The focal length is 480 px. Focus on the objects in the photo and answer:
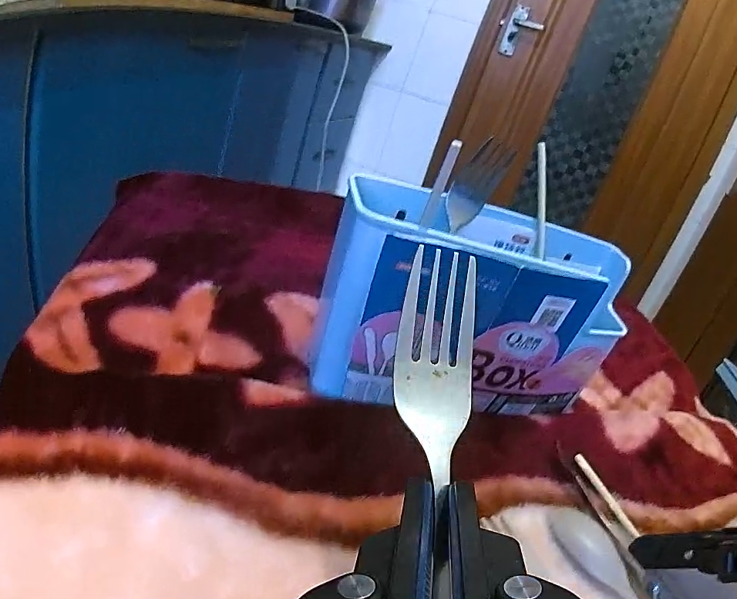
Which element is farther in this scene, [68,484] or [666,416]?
[666,416]

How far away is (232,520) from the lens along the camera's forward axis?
182 millimetres

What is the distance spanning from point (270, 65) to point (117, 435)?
914 mm

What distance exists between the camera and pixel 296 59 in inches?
39.36

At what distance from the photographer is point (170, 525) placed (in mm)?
173

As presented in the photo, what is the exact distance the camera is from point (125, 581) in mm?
146

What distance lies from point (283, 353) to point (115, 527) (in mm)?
158

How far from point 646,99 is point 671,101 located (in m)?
0.086

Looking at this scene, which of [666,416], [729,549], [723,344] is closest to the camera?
[729,549]

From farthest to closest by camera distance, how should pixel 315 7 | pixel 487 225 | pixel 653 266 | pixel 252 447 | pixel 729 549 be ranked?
pixel 653 266 > pixel 315 7 > pixel 487 225 > pixel 252 447 > pixel 729 549

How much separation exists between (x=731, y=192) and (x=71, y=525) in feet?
5.337

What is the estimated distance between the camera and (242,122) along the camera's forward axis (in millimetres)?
932

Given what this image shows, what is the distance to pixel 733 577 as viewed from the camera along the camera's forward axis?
0.402ft

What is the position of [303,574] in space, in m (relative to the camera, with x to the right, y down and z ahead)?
(-0.030, 0.110, 0.170)

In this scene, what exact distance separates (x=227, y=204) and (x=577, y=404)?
372 mm

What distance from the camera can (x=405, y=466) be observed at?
23.2cm

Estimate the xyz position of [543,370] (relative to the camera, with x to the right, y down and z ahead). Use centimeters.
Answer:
(10.3, 4.1, 26.6)

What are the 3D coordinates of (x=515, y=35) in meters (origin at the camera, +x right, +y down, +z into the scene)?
(0.413, -0.843, 1.273)

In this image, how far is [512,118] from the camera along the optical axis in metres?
1.394

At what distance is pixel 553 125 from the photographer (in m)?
1.367

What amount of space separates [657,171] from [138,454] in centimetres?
159.6

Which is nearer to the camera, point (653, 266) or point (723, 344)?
point (723, 344)

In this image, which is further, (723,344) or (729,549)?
(723,344)
